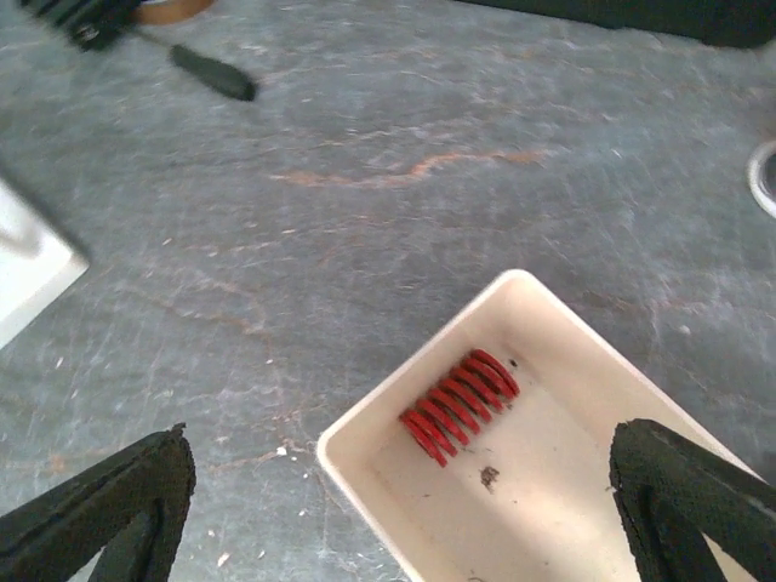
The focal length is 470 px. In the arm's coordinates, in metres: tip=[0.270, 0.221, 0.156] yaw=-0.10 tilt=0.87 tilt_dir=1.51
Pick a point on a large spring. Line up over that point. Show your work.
Large spring: pixel (478, 382)
Spot straight below the gripper: (408, 473)
Error right in the picture ≈ 0.032 m
Error up in the picture ≈ 0.037 m
Picture right, in the arm's axes = (cos(yaw), sin(yaw)) = (cos(-0.10), sin(-0.10)) = (0.995, -0.100)
Picture up, in the arm's axes = (-sin(yaw), cos(yaw)) = (0.100, 0.995)
Move = error right × picture right + error up × picture up = 0.032 × (0.995, -0.100) + 0.037 × (0.100, 0.995) = (0.036, 0.034) m
New position = tip + move = (0.270, 0.221) + (0.036, 0.034) = (0.306, 0.255) m
Distance to move = √(0.036² + 0.034²) = 0.050 m
Lined up before the move (within 0.02 m)? 0.050 ≥ 0.02, so no
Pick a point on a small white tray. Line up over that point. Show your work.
Small white tray: pixel (546, 521)
Spot straight below the gripper: (408, 473)
Error right in the picture ≈ 0.063 m
Error up in the picture ≈ -0.022 m
Picture right, in the arm's axes = (cos(yaw), sin(yaw)) = (cos(-0.10), sin(-0.10)) = (0.995, -0.100)
Picture up, in the arm's axes = (-sin(yaw), cos(yaw)) = (0.100, 0.995)
Move = error right × picture right + error up × picture up = 0.063 × (0.995, -0.100) + (-0.022) × (0.100, 0.995) = (0.060, -0.028) m
New position = tip + move = (0.270, 0.221) + (0.060, -0.028) = (0.330, 0.193) m
Distance to move = √(0.060² + (-0.028)²) = 0.066 m
Lined up before the move (within 0.02 m)? 0.066 ≥ 0.02, so no
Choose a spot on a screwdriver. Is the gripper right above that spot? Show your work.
Screwdriver: pixel (214, 73)
Spot straight below the gripper: (408, 473)
Error right in the picture ≈ -0.130 m
Error up in the picture ≈ 0.255 m
Picture right, in the arm's axes = (cos(yaw), sin(yaw)) = (cos(-0.10), sin(-0.10)) = (0.995, -0.100)
Picture up, in the arm's axes = (-sin(yaw), cos(yaw)) = (0.100, 0.995)
Move = error right × picture right + error up × picture up = -0.130 × (0.995, -0.100) + 0.255 × (0.100, 0.995) = (-0.104, 0.267) m
New position = tip + move = (0.270, 0.221) + (-0.104, 0.267) = (0.166, 0.488) m
Distance to move = √((-0.104)² + 0.267²) = 0.287 m
Lined up (within 0.02 m)? 0.287 ≥ 0.02, so no
